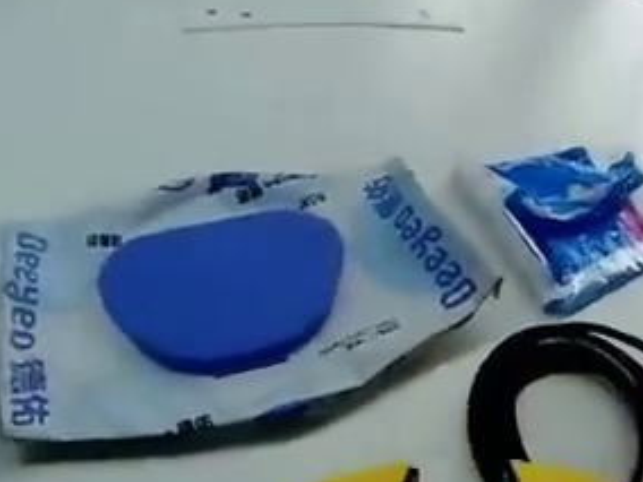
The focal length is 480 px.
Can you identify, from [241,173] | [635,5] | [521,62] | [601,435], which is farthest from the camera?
[635,5]

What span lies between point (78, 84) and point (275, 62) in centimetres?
15.8

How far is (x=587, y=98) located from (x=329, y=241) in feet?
1.117

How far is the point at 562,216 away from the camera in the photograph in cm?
23.3

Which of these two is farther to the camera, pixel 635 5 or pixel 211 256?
pixel 635 5

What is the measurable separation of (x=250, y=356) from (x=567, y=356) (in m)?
0.138

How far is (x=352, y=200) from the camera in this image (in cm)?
24.2

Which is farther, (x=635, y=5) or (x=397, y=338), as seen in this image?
(x=635, y=5)

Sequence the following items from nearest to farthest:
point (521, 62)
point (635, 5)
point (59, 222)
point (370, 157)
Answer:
point (59, 222), point (370, 157), point (521, 62), point (635, 5)

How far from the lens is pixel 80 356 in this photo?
0.573 feet

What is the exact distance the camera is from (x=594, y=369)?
18.9cm

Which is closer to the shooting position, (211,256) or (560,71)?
(211,256)

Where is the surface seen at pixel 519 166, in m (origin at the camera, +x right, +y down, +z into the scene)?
(0.127, -0.050, 0.288)

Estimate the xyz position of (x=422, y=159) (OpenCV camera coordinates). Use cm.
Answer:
(6.1, -5.1, 28.8)

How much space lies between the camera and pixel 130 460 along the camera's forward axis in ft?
0.502

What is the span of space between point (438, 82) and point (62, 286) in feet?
1.017

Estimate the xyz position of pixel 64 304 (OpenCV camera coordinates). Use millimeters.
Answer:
(-114, 25, 184)

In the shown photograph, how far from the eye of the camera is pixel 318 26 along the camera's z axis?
41.9cm

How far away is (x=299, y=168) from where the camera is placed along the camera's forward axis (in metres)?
0.270

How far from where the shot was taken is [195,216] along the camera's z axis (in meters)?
0.227

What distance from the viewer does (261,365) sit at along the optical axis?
0.178m

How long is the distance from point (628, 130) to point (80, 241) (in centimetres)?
44.2

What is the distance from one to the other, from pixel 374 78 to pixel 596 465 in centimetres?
30.7
